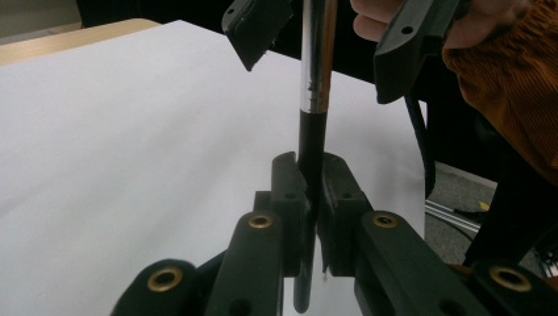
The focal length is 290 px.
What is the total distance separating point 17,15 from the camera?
1.263 metres

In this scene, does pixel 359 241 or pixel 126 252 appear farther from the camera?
pixel 126 252

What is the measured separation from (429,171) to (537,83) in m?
0.130

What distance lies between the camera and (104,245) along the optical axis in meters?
0.193

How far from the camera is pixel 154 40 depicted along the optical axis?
1.549ft

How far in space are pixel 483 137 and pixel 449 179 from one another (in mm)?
1281

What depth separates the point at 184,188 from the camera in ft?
0.804

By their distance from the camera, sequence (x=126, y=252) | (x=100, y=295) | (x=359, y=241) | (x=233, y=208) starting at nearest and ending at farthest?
(x=359, y=241) → (x=100, y=295) → (x=126, y=252) → (x=233, y=208)

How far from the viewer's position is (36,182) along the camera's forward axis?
0.221m

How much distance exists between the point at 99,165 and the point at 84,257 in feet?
0.295

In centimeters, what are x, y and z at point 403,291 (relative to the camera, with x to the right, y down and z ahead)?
(2.2, 2.4, 5.0)

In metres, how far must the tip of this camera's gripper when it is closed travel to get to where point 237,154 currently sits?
0.187

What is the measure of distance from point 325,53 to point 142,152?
0.792ft

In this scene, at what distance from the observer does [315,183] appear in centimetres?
9.0

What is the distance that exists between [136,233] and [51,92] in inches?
8.72

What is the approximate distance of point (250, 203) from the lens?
247 millimetres

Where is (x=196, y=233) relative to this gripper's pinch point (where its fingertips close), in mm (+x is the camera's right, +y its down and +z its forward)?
(-72, 50, 101)

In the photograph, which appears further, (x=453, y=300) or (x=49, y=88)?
(x=49, y=88)

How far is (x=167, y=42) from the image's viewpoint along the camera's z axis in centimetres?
47.2

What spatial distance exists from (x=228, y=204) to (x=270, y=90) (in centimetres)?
22.0

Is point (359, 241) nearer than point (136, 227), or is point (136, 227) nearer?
point (359, 241)

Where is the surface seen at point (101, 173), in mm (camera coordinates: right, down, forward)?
(-150, 13, 240)

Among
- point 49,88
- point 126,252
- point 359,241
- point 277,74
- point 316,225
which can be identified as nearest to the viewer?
point 359,241

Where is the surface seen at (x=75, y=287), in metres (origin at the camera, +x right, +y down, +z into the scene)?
(-0.123, 0.078, 0.170)

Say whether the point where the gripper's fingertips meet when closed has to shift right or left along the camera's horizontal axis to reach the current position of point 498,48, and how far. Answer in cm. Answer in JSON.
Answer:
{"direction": "right", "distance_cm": 15.6}

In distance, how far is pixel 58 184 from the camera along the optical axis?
223 millimetres

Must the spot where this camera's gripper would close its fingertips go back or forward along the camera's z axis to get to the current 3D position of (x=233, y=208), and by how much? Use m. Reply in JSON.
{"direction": "forward", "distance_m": 0.126}
